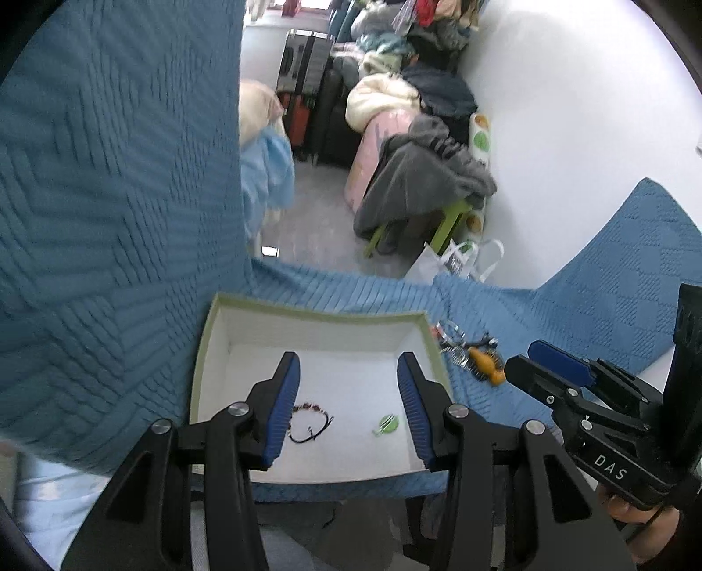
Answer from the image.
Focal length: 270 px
Input: How much more distant from the viewpoint is the green stool located at (448, 228) than the white open box located at (222, 352), in cm? Roughly is fine. Return JSON.
Output: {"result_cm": 58}
Input: How much more distant from the viewpoint is the grey floor located at (316, 229) than the small green pendant located at (387, 425), in cm? Roughly is fine. Return JSON.
Output: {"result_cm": 87}
Input: How much more distant from the viewpoint is the surface at (167, 179) than the surface at (123, 211), in cm? Roughly is fine. Return JSON.
Output: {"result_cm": 4}
